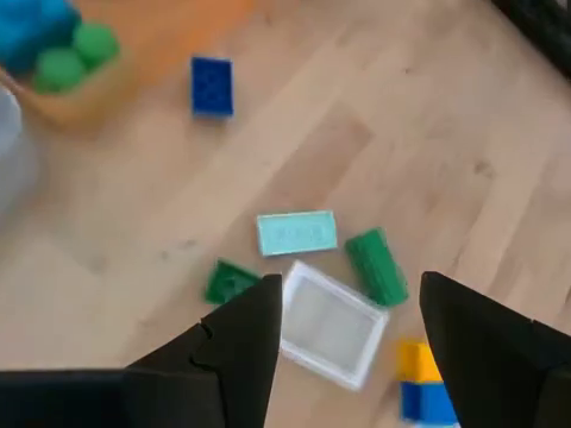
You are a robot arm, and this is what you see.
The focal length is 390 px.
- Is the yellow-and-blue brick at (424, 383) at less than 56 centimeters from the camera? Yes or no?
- Yes.
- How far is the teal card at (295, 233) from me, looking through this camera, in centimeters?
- 31.2 centimeters.
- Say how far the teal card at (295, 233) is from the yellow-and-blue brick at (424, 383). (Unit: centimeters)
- 15.5 centimeters.
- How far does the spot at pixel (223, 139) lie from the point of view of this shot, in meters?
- 0.325 meters.
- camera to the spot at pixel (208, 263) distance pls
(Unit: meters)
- 0.298 meters.
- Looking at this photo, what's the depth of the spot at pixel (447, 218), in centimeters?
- 37.4 centimeters.
